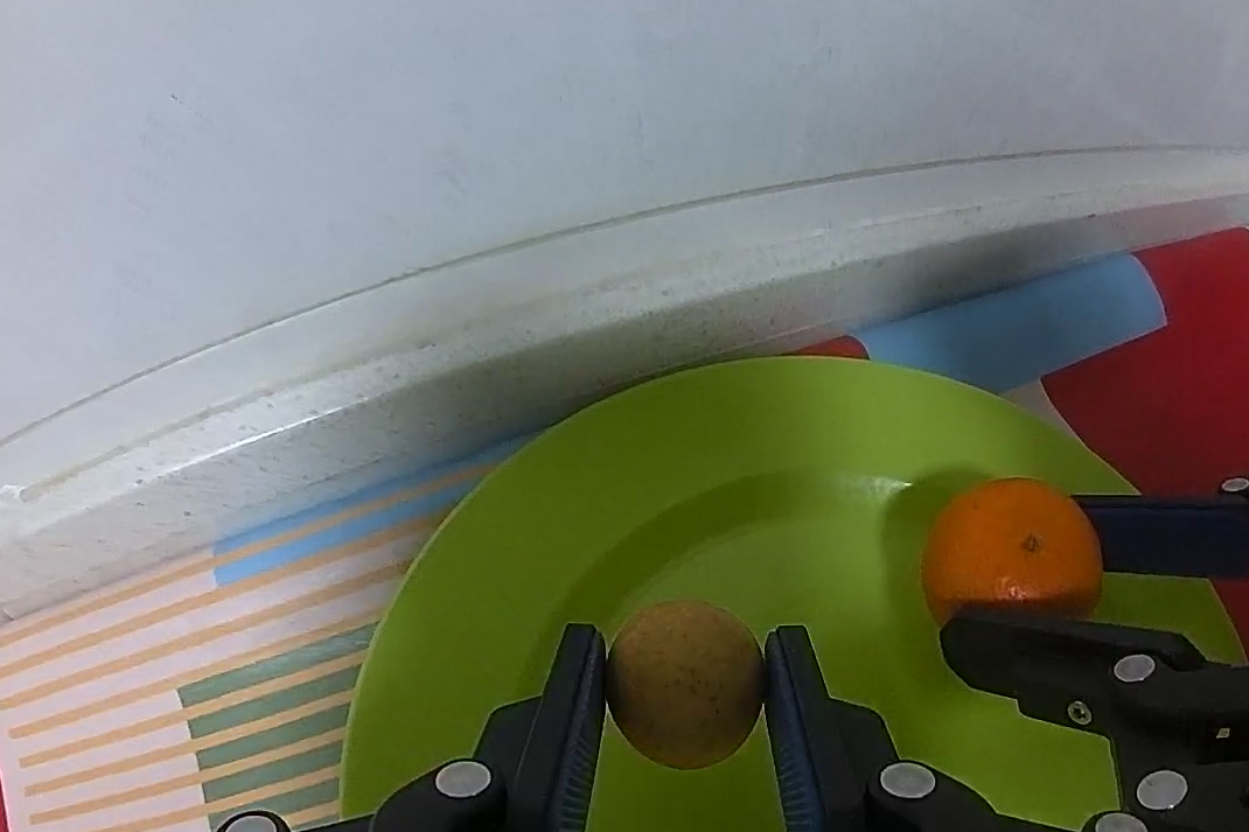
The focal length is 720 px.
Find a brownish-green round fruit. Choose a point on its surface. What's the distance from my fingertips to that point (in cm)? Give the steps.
Where the fingertips would meet: at (682, 650), depth ≈ 13.1 cm
Brownish-green round fruit: at (682, 659), depth ≈ 10.4 cm
Ahead = object depth − fingertip depth = 10.4 − 13.1 = -2.7 cm
Right of the fingertips ≈ 0.0 cm
Down from the fingertips ≈ -0.6 cm
Total distance = √(ahead² + right² + down²) = √((-2.7)² + 0.0² + (-0.6)²) = 2.8 cm
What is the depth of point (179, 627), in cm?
14.7
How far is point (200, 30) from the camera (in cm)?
8.8
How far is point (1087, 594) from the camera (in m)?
0.131
